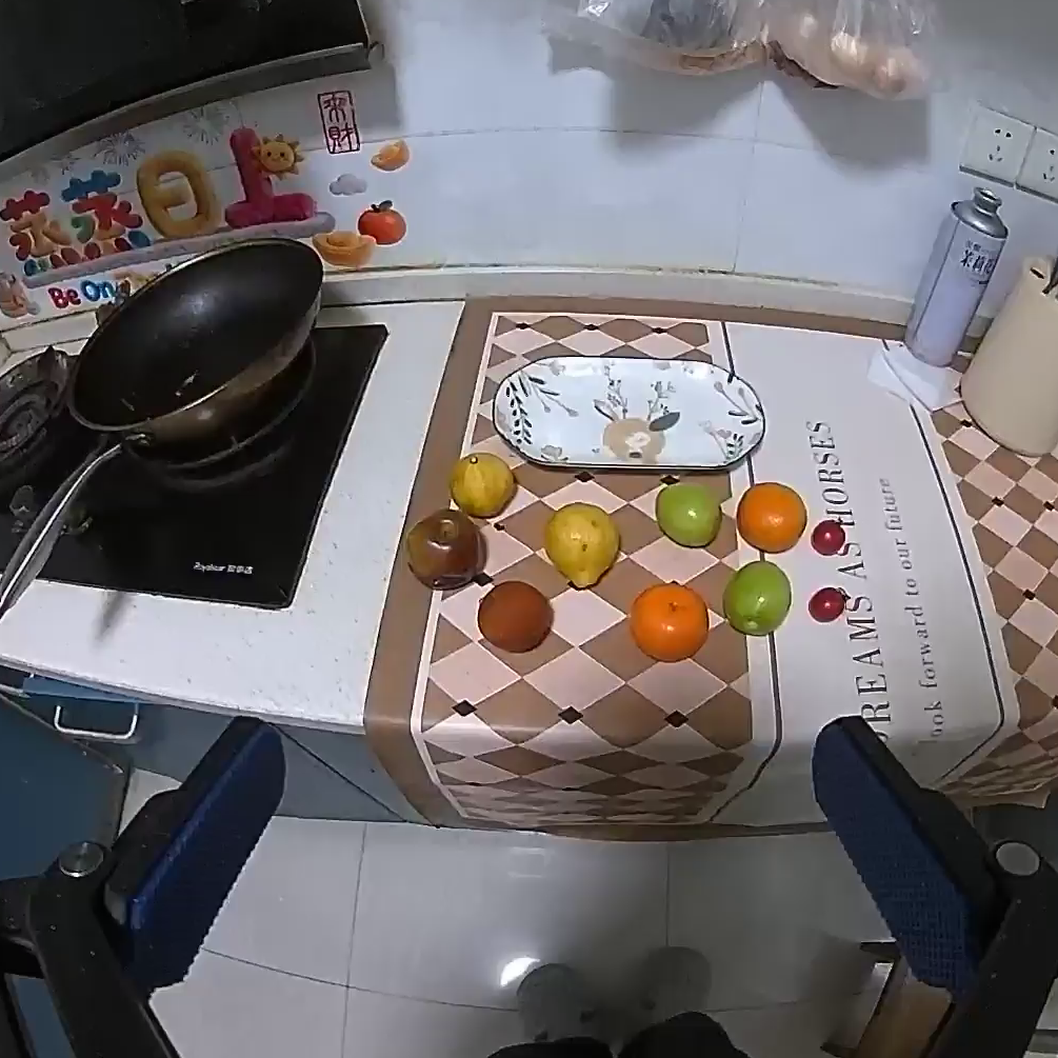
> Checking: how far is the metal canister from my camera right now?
57.7 centimetres
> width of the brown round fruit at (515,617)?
5.9 centimetres
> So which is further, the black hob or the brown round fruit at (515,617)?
the black hob
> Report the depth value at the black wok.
67.9 centimetres
